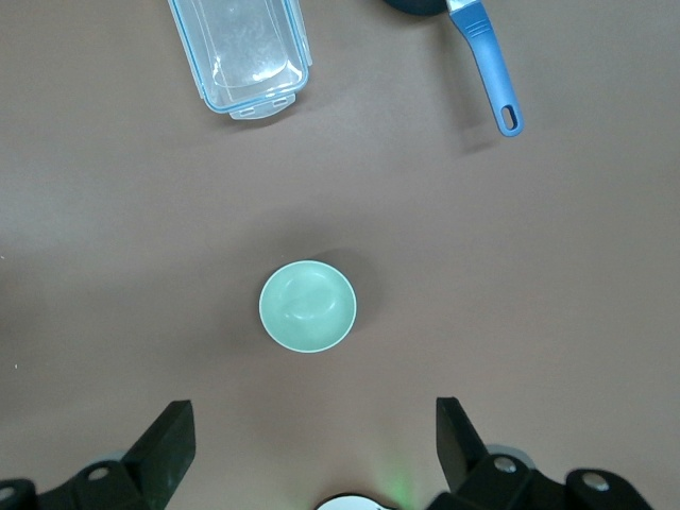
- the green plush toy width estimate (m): no green plush toy in this image
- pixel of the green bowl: x=307, y=307
